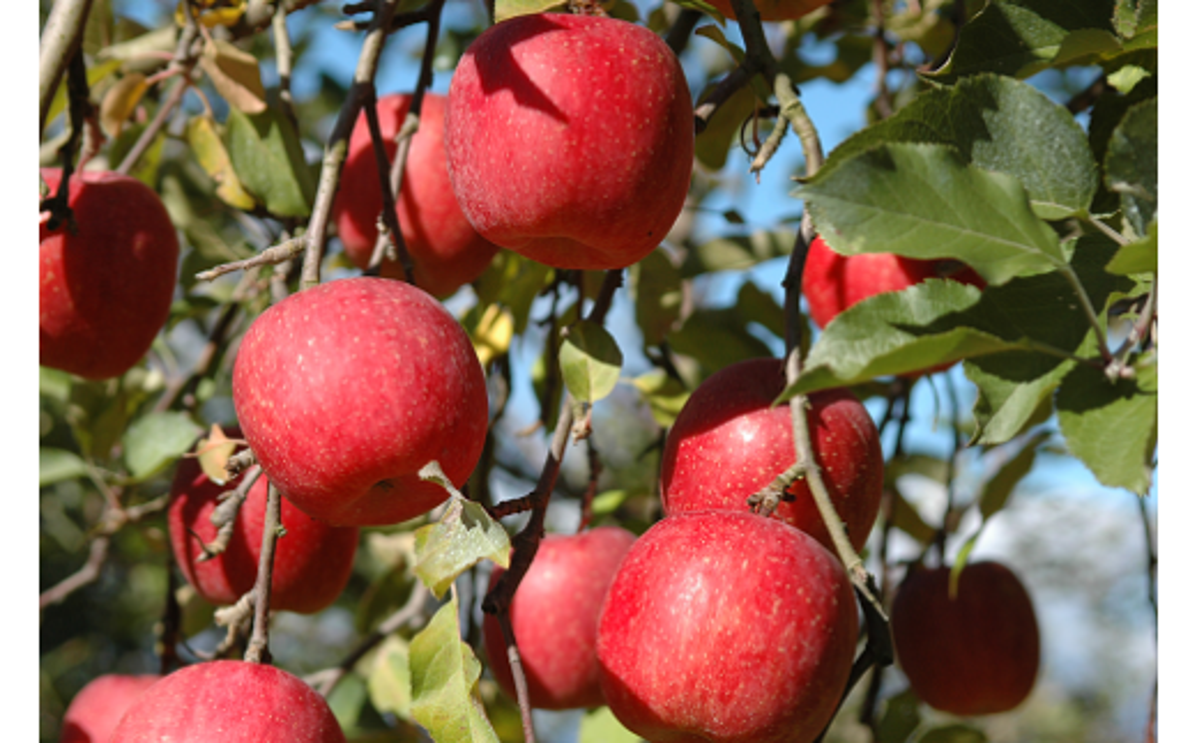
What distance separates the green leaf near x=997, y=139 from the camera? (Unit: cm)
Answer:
46.1
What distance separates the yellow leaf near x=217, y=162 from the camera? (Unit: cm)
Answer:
71.4
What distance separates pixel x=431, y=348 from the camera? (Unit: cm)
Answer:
49.6
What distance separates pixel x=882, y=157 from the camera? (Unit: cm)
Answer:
43.4
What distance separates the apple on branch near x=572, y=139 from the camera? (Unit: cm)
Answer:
51.4
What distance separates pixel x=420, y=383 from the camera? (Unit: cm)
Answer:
48.8
